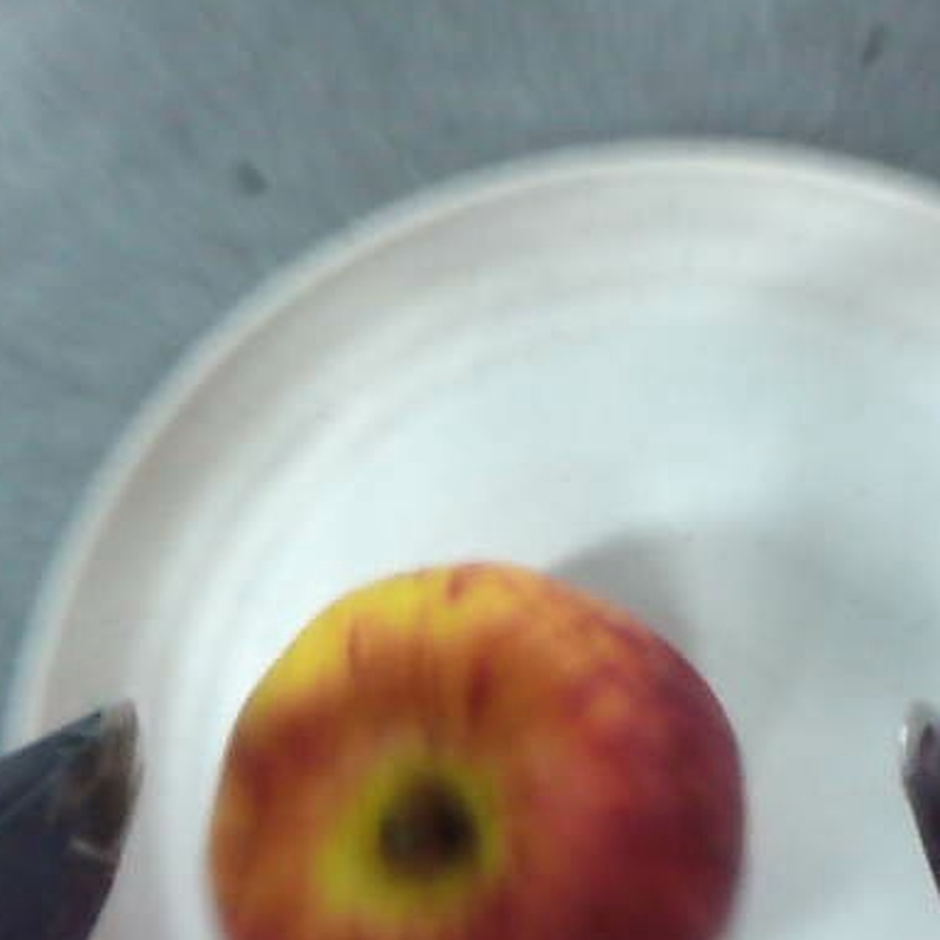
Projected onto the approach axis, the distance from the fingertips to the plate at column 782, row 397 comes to 0.07 meters.
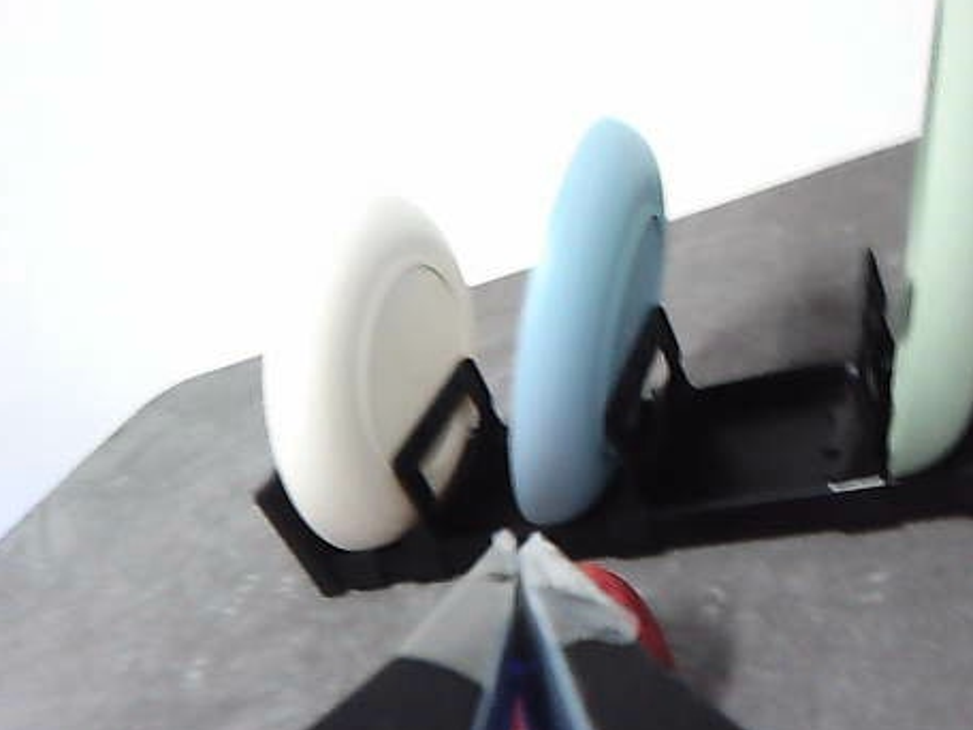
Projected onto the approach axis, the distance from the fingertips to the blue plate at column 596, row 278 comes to 0.26 meters.
